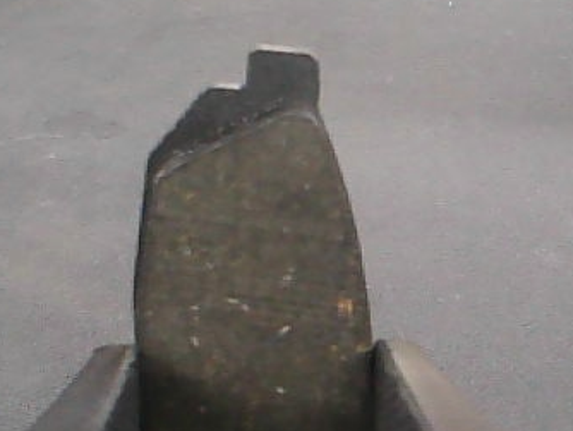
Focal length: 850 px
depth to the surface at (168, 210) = 119 mm
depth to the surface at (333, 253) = 120 mm
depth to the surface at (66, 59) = 809 mm
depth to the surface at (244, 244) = 118 mm
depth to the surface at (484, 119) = 710 mm
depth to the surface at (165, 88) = 756 mm
